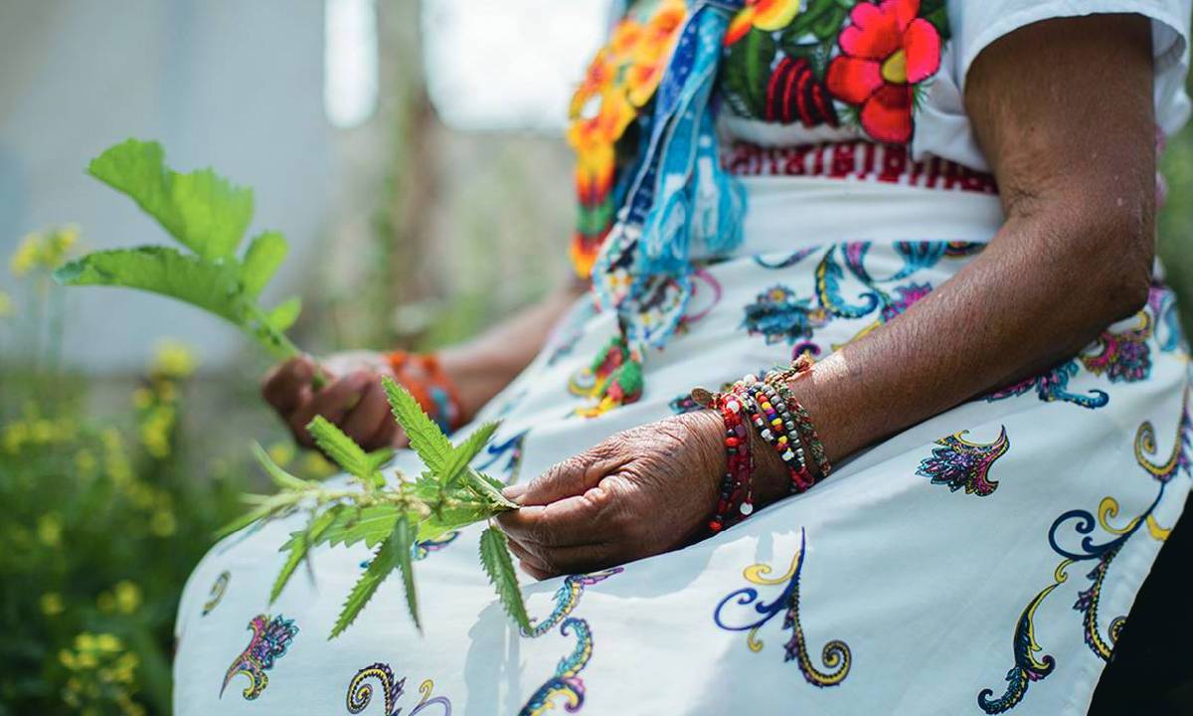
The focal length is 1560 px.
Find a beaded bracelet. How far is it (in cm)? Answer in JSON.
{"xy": [733, 463], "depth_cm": 79.5}
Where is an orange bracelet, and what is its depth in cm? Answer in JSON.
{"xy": [428, 387], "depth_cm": 113.7}
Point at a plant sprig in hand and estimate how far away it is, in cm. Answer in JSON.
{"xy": [392, 508], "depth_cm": 74.6}
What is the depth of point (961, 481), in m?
0.79
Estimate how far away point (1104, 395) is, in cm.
84.5
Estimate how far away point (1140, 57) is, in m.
0.83
